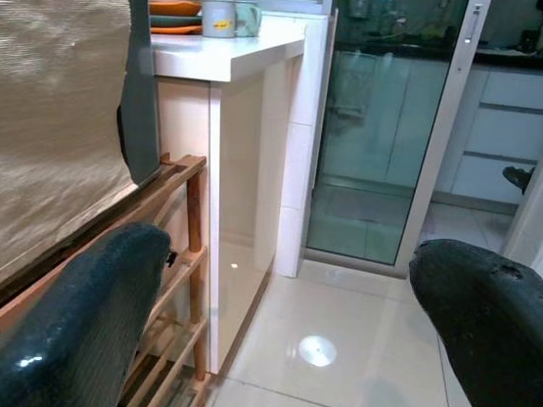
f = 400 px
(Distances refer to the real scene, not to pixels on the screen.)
The distance from the point at 509,263 to the point at 379,14 is 1.219 m.
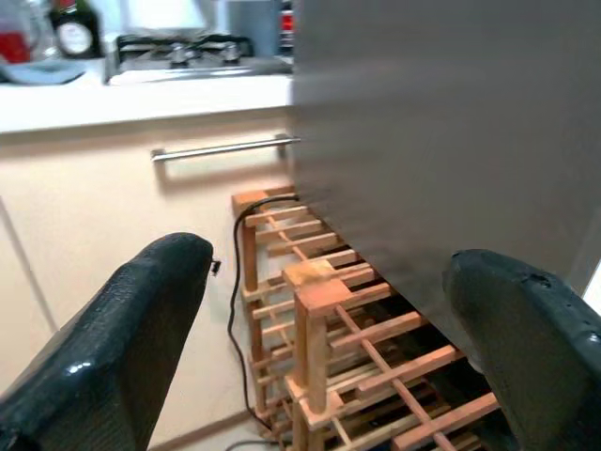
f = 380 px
The distance from the point at 202,424 to the point at 238,141 is 0.624 m.
